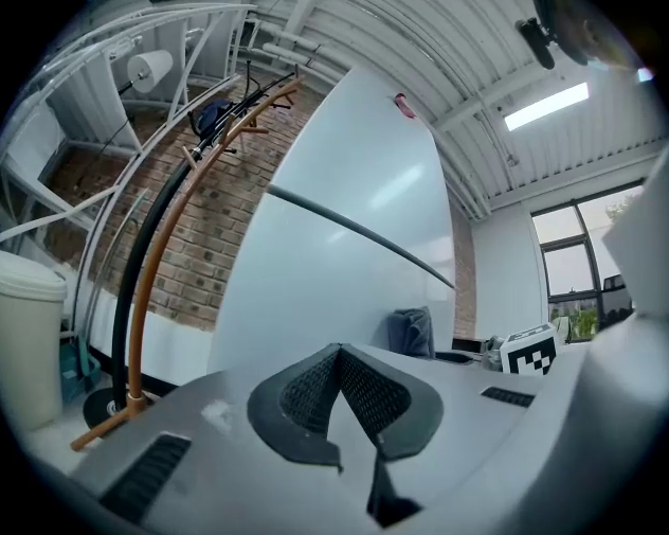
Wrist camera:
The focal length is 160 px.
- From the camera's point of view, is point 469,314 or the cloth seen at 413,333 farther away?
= point 469,314
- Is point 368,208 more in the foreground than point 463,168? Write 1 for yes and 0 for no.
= 1
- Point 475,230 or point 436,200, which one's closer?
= point 436,200
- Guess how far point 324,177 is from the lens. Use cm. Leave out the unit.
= 20.8
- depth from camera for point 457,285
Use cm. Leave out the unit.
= 172.3
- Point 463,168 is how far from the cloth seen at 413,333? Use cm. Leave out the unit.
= 244.3
